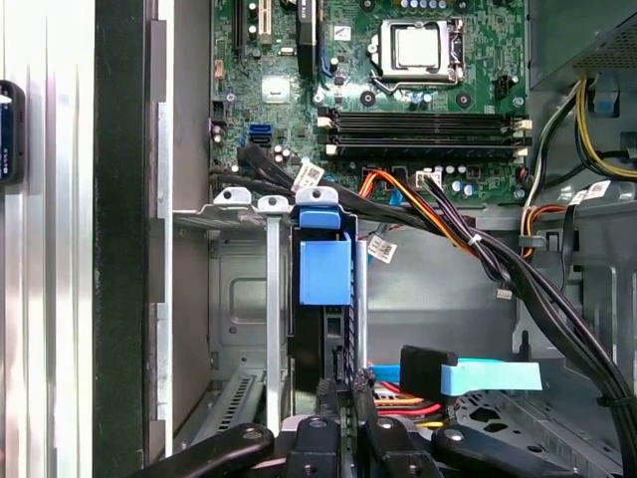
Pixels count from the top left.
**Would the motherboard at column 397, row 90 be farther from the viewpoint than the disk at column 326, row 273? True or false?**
true

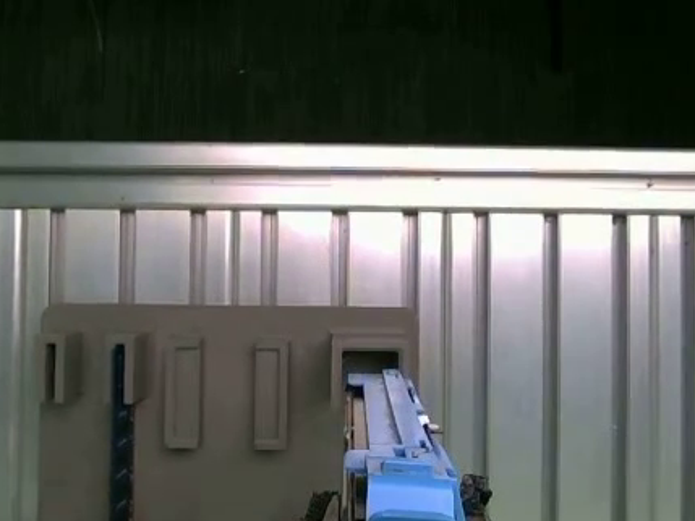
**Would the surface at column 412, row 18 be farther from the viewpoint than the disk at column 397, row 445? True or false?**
true

